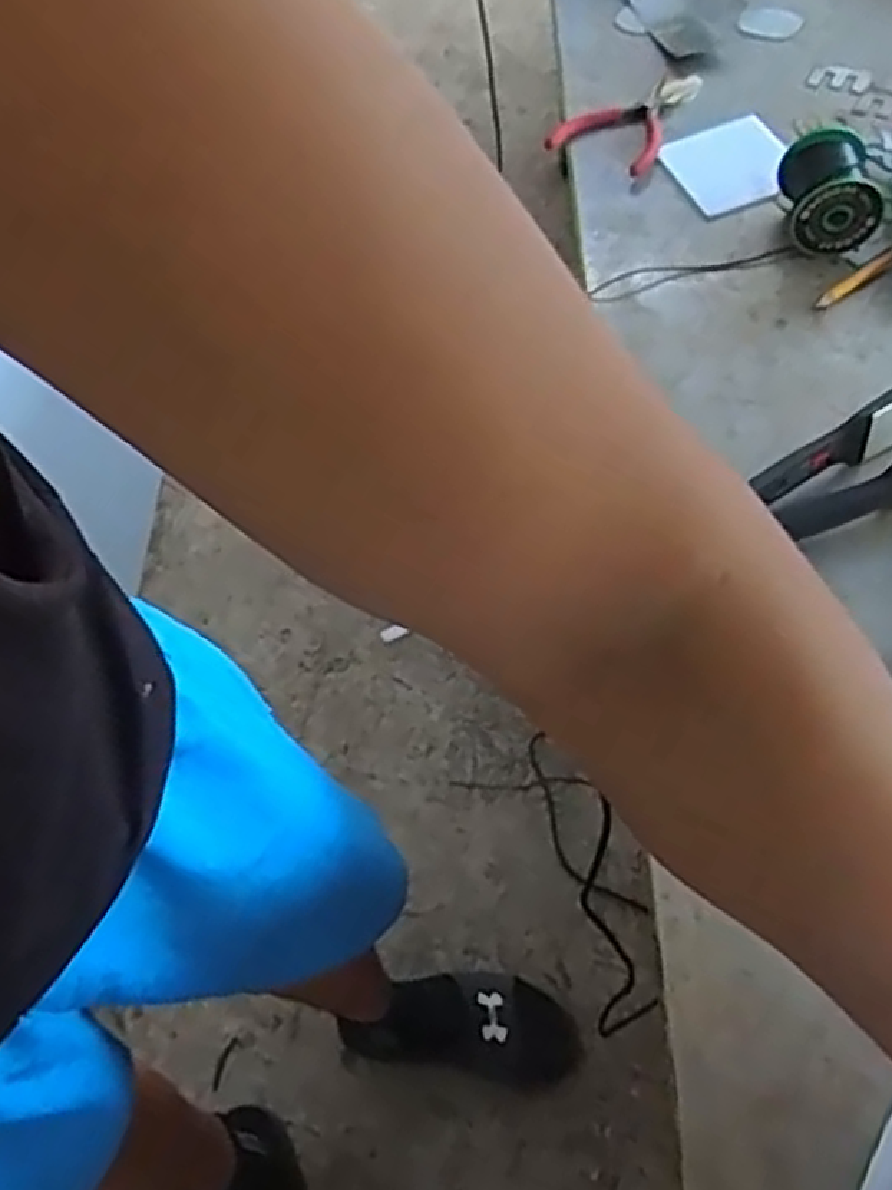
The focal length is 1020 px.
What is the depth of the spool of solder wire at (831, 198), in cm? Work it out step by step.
Opposite edges: (831, 127), (831, 255)
Actual size ≈ 10.4 cm
Size in pixels = 255 - 127 = 128 px
Depth = focal length × actual size / size in pixels = 1020 × 10.4 / 128 = 82.9 cm
